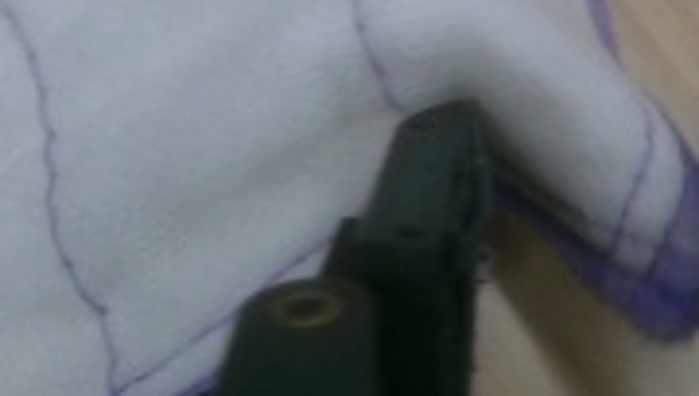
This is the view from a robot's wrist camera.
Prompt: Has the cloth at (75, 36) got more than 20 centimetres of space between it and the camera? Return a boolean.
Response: false

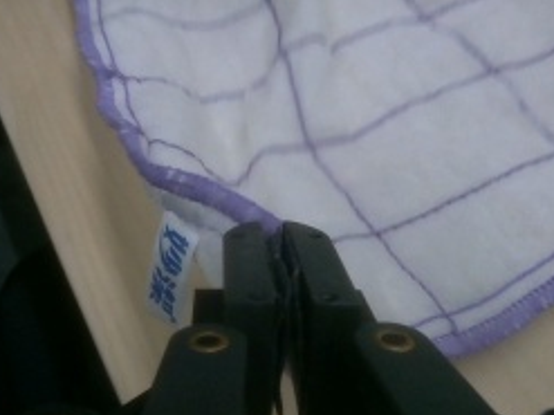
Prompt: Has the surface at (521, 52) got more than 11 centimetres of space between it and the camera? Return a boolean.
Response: true

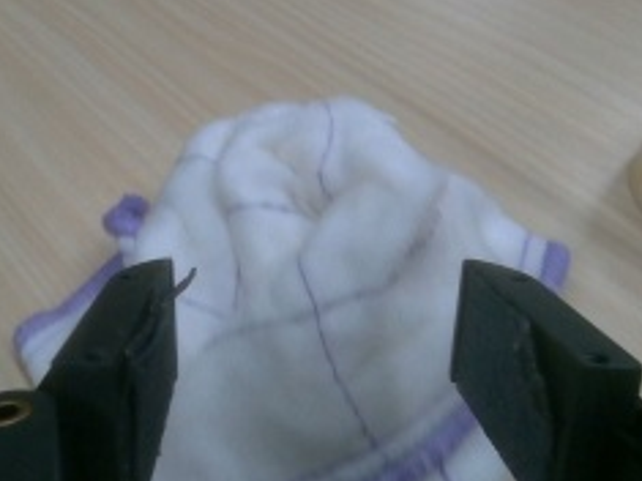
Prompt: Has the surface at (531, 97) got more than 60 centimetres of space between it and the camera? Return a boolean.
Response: false

